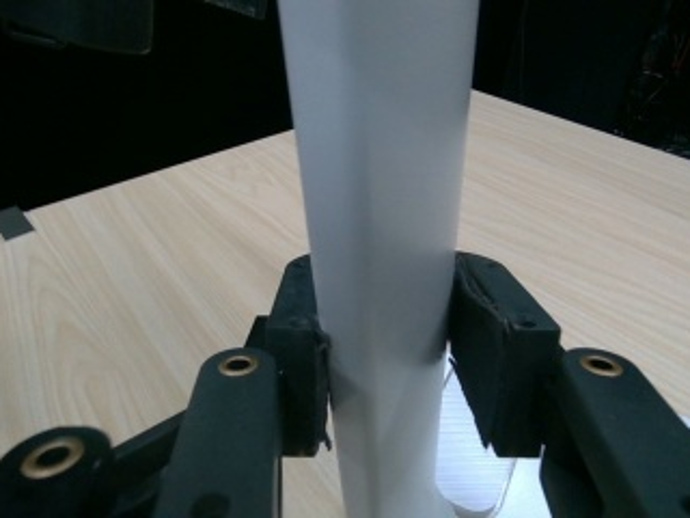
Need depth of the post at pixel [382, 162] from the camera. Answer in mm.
Depth: 60mm.

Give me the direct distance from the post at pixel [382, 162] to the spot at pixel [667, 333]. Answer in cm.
They're about 28.4cm apart.

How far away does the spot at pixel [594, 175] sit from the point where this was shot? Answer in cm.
Roughly 42.2cm.

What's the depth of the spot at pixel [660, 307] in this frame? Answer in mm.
Around 285mm.

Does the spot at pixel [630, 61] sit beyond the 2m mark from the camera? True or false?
false

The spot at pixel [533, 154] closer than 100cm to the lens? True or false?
true

